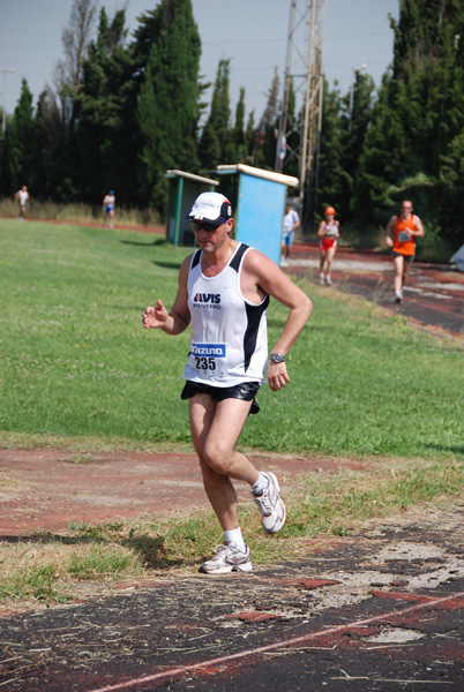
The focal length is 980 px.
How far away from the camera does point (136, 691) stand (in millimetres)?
3492

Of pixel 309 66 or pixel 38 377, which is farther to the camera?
pixel 309 66

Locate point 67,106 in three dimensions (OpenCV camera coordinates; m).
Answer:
(-11.55, -16.81, 69.00)

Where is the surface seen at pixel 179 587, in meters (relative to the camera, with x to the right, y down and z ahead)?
(-0.26, 1.21, 4.92)

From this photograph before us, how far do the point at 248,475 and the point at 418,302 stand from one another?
18.4 m

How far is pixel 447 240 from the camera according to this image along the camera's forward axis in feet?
140

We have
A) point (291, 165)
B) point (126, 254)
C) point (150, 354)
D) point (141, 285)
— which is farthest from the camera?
point (291, 165)

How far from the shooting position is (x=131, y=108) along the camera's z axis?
65.5 metres

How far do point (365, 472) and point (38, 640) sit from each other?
185 inches

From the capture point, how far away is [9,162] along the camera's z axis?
70.1m

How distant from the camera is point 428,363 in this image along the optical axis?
14320mm

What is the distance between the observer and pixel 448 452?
29.7ft

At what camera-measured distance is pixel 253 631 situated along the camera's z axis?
4.18 m

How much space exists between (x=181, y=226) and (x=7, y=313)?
74.9 feet

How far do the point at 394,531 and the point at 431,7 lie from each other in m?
45.2

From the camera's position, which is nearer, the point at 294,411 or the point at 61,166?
the point at 294,411

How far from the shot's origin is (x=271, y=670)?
3.73 meters

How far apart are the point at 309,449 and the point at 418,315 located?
38.9 ft

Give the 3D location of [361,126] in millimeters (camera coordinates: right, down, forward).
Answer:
(7490, -12682, 56688)

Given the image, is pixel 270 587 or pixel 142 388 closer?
pixel 270 587

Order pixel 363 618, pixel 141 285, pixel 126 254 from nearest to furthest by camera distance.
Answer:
pixel 363 618 < pixel 141 285 < pixel 126 254

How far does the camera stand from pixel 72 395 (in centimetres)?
1079

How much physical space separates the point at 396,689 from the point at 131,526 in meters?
2.84
